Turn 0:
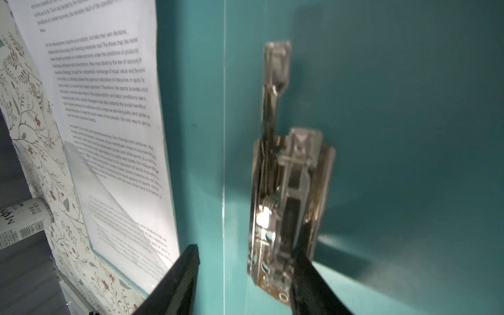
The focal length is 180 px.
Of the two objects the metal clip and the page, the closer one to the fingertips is the metal clip.
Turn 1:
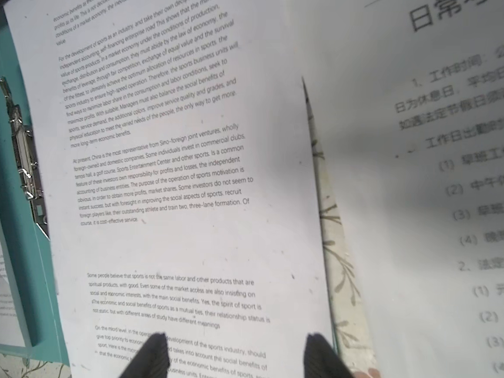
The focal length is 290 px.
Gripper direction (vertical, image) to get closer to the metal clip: up.
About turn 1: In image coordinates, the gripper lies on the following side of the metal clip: right.
